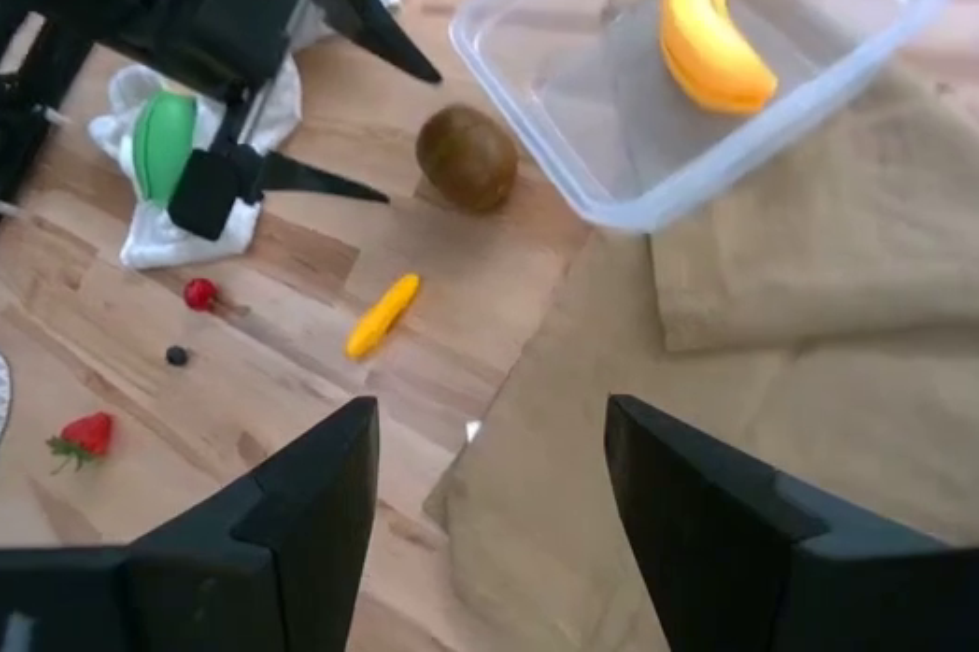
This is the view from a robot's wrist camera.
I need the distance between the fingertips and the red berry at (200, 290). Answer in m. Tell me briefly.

Distance from the fingertips to the red berry at (200, 290): 0.388m.

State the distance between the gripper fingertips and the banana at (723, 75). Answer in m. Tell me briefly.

Distance from the fingertips to the banana at (723, 75): 0.274m.

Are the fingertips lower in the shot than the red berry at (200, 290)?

Yes.

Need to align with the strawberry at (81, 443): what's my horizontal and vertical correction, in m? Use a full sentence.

Pointing the fingers straight at the strawberry at (81, 443) calls for a shift of 0.280m left and 0.190m down.

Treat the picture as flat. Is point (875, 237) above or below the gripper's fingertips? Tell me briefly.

Point (875, 237) appears above the gripper's fingertips in the picture.

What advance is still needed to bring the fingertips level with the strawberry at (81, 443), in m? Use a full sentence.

Along where the gripper points, the separation between its tips and the strawberry at (81, 443) is 0.291m.

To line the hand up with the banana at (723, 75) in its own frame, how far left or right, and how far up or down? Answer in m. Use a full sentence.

In the tool frame, pointing the fingers straight at the banana at (723, 75) calls for a shift of 0.131m right and 0.063m up.

